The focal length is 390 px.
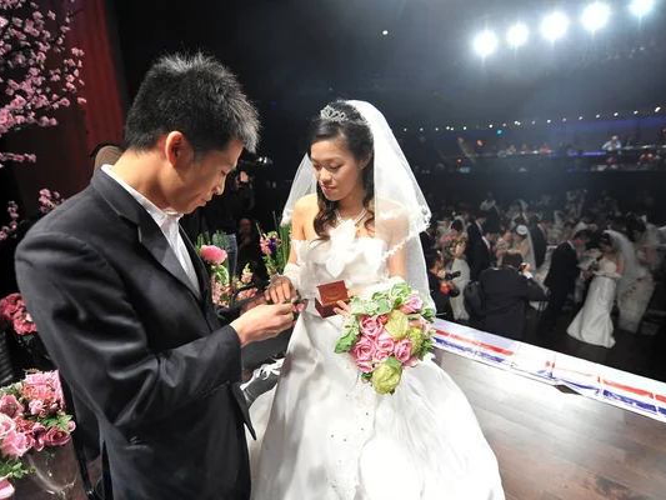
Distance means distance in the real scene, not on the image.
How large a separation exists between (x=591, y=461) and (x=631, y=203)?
25.8 ft

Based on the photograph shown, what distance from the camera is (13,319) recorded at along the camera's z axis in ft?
8.00

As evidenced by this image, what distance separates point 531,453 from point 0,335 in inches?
136

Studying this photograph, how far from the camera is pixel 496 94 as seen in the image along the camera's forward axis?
11.3 m

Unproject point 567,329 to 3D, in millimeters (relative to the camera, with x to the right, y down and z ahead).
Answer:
(2951, 997, 4910)

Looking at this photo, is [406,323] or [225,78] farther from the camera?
[406,323]

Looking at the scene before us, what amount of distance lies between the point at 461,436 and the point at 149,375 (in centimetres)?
174

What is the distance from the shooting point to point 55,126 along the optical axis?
3362 mm

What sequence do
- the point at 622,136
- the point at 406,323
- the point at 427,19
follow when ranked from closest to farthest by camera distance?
1. the point at 406,323
2. the point at 427,19
3. the point at 622,136

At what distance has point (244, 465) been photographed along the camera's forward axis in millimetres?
1358

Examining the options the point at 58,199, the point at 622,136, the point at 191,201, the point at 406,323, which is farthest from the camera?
the point at 622,136

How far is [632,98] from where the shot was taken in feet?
33.6

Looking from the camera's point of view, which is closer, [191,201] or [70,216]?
[70,216]

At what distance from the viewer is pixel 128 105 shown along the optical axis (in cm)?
414

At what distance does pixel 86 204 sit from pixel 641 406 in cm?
325

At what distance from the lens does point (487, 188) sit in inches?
403

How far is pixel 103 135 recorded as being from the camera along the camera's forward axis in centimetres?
382

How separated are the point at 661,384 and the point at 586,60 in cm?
772

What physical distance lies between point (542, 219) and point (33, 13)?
7.59m

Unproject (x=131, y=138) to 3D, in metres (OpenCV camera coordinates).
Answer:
(-0.51, -0.28, 0.98)

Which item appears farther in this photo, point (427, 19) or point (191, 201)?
point (427, 19)

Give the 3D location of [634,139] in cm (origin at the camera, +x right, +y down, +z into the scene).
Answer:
(929, -341, 1206)

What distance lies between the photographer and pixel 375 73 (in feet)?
22.3
